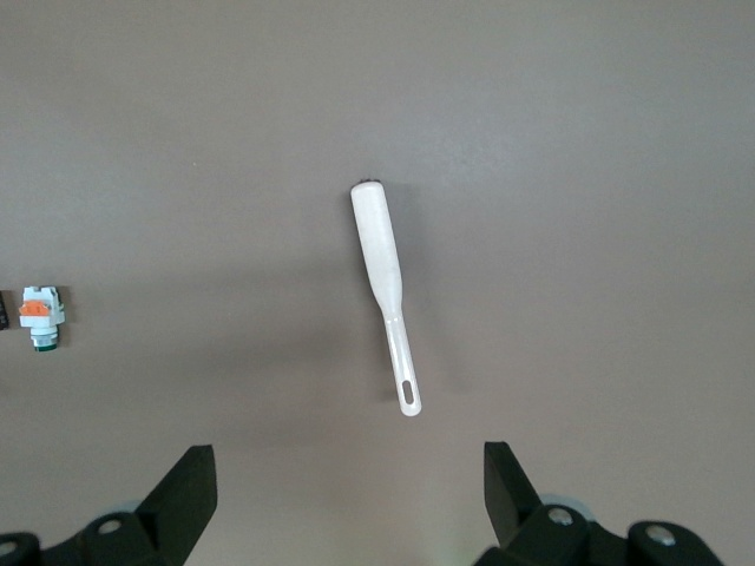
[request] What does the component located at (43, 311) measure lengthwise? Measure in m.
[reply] ~0.082 metres
